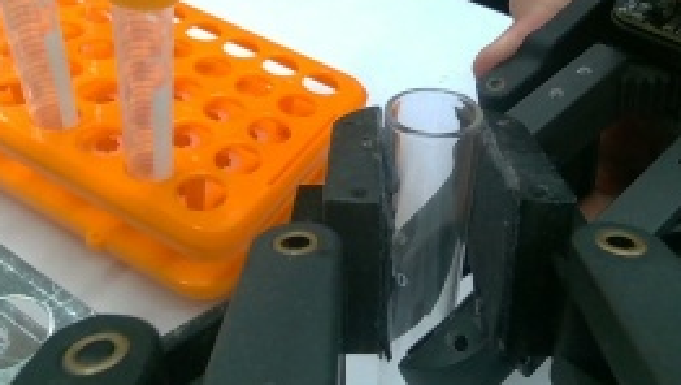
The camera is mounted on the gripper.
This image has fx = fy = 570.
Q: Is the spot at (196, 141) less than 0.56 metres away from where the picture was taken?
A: Yes
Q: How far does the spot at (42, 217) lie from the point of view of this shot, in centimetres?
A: Approximately 24.6 centimetres
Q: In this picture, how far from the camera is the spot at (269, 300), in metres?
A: Approximately 0.064 metres
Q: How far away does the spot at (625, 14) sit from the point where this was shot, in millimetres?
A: Approximately 131 millimetres
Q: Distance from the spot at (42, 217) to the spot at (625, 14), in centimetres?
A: Approximately 23.3 centimetres
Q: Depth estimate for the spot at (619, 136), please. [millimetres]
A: Approximately 172 millimetres
